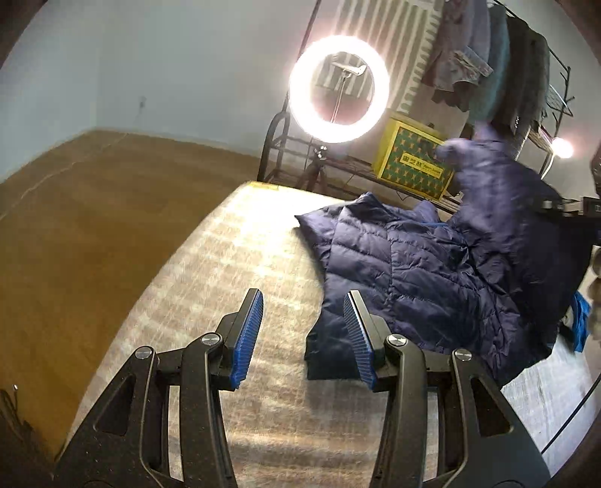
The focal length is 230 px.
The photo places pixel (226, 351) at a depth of 7.2 cm.
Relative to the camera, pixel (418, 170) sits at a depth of 87.0 cm.
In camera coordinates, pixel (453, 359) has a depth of 6.1 cm.
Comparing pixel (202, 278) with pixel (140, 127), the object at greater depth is pixel (140, 127).
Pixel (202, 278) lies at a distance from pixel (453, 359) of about 26.9 cm.
